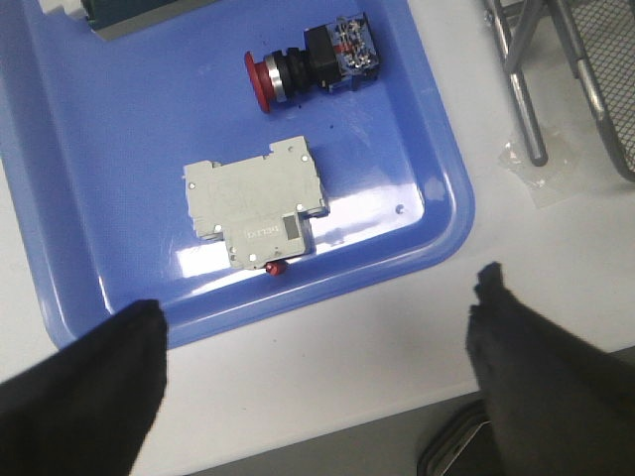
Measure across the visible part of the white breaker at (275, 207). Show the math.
Real size ≈ 7.8 cm
Edge pixels: (194, 229), (325, 195)
Apparent size = √((325 - 194)² + (229 - 195)²) = 135 px
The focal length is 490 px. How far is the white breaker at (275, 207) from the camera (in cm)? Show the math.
Distance = focal length × real size / apparent size = 490 × 7.8 / 135 = 28.3 cm
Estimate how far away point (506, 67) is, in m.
0.30
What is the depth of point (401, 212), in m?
0.31
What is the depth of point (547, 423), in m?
0.08
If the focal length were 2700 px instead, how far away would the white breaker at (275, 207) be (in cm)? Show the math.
Distance = focal length × real size / apparent size = 2700 × 7.8 / 135 = 156.0 cm
